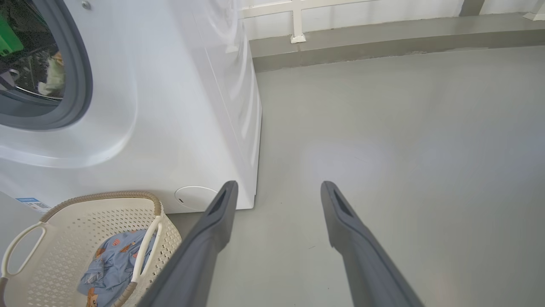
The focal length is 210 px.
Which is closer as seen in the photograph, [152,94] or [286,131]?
[152,94]

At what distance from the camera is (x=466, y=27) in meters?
0.875

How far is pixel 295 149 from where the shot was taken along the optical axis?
2.017ft

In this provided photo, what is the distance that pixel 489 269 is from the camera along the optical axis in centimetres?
34.5

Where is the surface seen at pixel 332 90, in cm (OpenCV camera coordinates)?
(23.4, -24.0, 79.7)

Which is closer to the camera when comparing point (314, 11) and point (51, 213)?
point (51, 213)

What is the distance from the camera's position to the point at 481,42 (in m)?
0.853

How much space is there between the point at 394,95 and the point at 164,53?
74.3 cm

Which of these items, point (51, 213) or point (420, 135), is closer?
point (51, 213)

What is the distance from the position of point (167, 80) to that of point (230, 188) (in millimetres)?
210

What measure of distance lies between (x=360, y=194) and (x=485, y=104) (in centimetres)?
54.5

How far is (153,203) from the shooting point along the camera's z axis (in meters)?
0.379

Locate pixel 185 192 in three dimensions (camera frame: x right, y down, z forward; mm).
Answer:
(-173, 79, 425)

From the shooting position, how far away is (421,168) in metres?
0.507

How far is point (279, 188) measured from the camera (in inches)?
20.80

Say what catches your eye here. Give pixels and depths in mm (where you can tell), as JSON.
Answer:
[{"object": "blue label", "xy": [31, 204]}, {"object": "round cap", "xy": [195, 197], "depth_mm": 438}]

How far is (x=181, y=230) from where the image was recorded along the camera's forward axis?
484 millimetres

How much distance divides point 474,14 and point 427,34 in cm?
38.4
